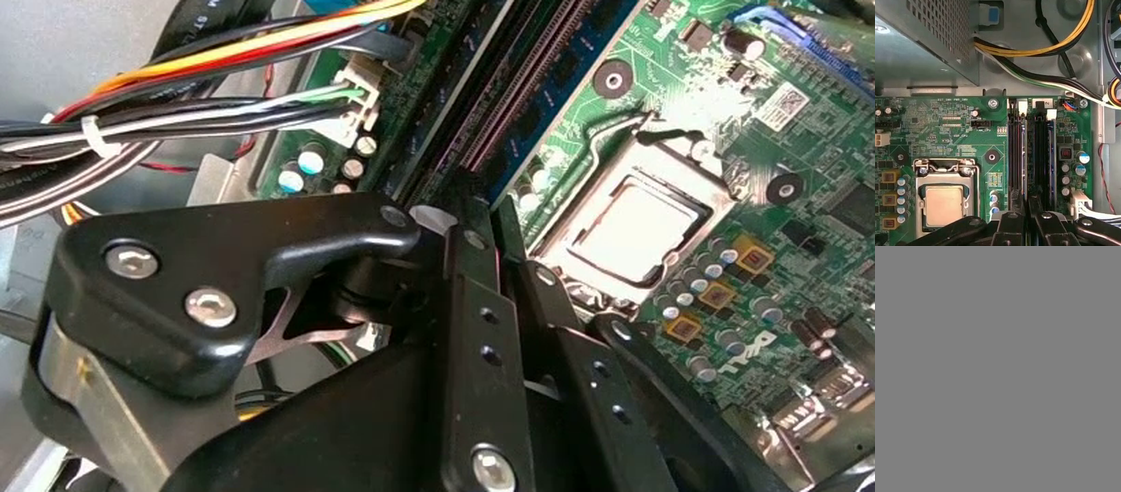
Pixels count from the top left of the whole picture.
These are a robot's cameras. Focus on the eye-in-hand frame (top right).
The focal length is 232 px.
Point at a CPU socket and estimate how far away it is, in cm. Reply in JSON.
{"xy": [945, 200], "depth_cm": 18.1}
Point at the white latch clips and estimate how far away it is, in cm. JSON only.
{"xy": [1022, 106], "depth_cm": 16.9}
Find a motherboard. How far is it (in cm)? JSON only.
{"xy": [942, 136], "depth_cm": 18.8}
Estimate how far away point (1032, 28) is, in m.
0.198
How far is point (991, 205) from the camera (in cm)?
18.5
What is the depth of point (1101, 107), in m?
0.193
